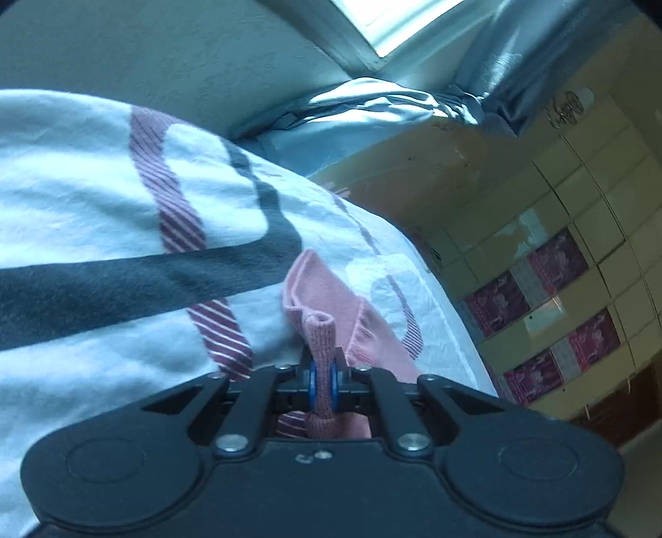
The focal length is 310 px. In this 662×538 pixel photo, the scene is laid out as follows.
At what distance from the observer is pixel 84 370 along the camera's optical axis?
7.8cm

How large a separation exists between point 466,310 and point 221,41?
2441mm

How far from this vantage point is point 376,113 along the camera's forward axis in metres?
0.553

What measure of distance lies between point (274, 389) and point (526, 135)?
1.909 m

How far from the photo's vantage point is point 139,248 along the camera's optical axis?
117mm

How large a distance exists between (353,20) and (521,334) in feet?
7.992

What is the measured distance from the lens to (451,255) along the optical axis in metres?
2.331

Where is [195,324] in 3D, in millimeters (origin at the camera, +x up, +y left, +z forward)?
(-19, 56, 126)

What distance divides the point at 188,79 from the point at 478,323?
97.75 inches

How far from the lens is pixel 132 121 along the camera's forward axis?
0.453 feet

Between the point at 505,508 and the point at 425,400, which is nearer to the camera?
the point at 505,508

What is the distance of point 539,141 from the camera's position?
1.557 metres

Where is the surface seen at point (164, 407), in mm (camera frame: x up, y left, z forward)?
(-35, 45, 73)

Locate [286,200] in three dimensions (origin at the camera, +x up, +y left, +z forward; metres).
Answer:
(0.064, 0.030, 0.237)

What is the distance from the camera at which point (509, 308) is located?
2.131m

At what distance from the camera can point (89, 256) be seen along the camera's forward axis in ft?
0.313

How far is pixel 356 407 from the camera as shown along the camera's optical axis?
0.103 metres

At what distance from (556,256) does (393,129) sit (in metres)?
2.096

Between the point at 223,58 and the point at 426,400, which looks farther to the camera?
the point at 223,58

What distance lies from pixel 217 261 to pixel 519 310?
2.527 m

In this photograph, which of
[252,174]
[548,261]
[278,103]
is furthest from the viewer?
[548,261]

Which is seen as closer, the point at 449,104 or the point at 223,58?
the point at 223,58

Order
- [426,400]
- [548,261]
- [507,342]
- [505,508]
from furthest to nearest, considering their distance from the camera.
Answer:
[507,342] → [548,261] → [426,400] → [505,508]
